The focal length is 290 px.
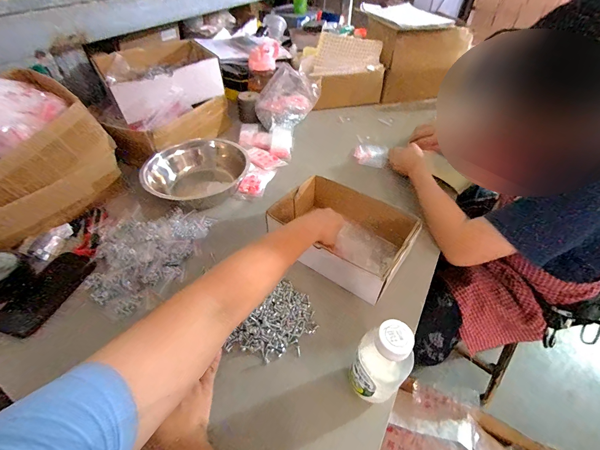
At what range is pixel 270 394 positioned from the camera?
16.90 inches

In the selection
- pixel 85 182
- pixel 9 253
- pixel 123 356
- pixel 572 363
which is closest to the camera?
pixel 123 356

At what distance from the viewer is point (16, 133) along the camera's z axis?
20.44 inches

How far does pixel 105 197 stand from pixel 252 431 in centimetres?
60.9

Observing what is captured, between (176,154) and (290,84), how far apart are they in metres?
0.438

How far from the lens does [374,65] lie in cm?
102.9

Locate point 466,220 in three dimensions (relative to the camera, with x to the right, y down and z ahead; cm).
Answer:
(33.6, -0.9, 59.1)

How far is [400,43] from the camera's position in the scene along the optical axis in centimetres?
103.5

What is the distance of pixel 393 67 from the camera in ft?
3.580

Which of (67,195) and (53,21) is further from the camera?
(53,21)

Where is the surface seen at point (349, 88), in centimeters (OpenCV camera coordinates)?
(17.8, -48.8, 104.7)

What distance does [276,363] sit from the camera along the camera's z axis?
17.84 inches

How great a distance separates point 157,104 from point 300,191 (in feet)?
1.469

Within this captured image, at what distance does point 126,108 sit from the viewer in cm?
73.3

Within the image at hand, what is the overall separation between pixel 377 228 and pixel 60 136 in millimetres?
655

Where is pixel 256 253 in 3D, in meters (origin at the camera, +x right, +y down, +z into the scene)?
(-0.055, 0.036, 0.376)

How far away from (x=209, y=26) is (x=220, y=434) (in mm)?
1453

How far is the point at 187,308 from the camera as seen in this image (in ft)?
1.031

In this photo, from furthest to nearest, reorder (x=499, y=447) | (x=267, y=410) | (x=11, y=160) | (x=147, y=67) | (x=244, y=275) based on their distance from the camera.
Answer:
(x=147, y=67), (x=499, y=447), (x=11, y=160), (x=267, y=410), (x=244, y=275)

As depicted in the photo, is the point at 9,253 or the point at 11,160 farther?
the point at 9,253

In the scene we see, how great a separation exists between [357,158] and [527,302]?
57.2 centimetres

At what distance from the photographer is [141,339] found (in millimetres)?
285

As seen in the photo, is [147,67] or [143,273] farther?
[147,67]
